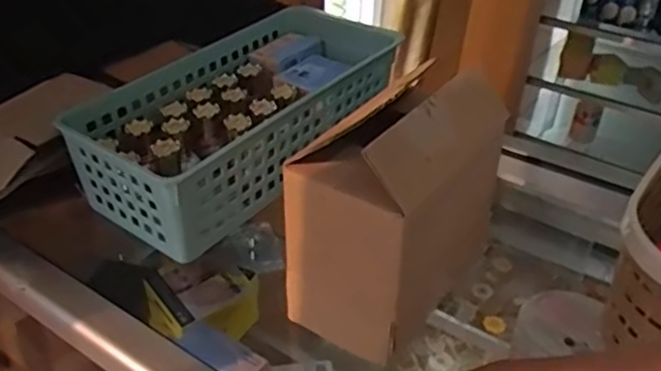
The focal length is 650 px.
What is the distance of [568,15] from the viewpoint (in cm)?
191.6

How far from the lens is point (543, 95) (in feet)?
7.067

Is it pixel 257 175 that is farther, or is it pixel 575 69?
pixel 575 69

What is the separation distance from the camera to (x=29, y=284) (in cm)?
47.1

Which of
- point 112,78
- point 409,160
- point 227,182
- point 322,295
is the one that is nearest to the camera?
point 409,160

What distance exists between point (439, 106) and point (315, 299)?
0.143m

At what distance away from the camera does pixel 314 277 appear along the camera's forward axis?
1.327 ft

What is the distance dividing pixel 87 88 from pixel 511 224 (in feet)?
5.418

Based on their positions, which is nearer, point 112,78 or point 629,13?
point 112,78

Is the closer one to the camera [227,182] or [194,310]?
[227,182]

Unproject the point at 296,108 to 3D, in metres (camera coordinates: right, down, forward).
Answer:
(-0.026, -0.059, 0.503)

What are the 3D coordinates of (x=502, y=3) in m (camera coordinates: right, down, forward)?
(0.413, -0.440, 1.592)

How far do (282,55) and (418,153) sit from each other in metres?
0.291

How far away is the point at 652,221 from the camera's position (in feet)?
1.657

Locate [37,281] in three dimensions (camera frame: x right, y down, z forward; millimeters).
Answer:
(-216, 71, 474)

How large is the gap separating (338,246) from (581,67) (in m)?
1.650

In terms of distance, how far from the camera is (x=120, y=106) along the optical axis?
20.62 inches

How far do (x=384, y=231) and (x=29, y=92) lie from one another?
36.3 centimetres

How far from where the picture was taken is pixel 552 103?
2.160 metres

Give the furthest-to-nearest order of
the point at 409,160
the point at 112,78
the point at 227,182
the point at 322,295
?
the point at 112,78 > the point at 227,182 > the point at 322,295 > the point at 409,160

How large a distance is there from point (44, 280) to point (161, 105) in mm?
174

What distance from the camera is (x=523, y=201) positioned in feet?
6.540

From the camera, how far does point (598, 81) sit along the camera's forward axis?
181.7 cm
